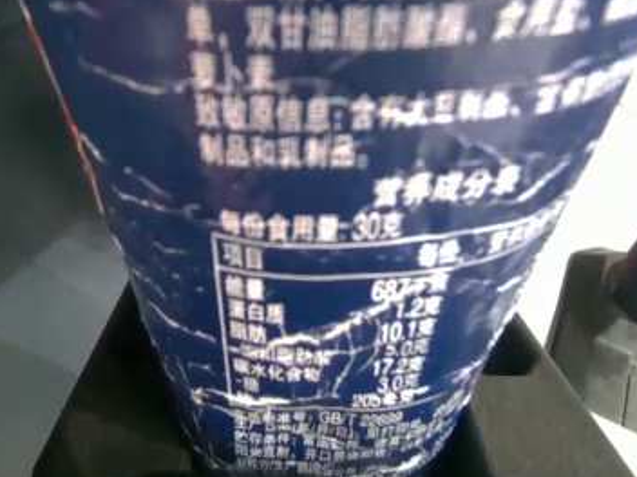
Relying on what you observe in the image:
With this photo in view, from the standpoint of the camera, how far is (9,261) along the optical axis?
0.971ft

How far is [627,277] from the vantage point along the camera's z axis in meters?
0.503

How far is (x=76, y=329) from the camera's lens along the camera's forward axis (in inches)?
11.27

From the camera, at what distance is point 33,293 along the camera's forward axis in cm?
29.0

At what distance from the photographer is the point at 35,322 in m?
0.280

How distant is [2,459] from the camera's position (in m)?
0.236

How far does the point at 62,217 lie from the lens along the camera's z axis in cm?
32.5

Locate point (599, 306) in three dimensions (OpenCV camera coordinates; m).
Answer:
(0.234, 0.057, 0.527)

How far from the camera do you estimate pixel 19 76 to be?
1.252 ft

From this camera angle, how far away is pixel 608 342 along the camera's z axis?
49.8 centimetres
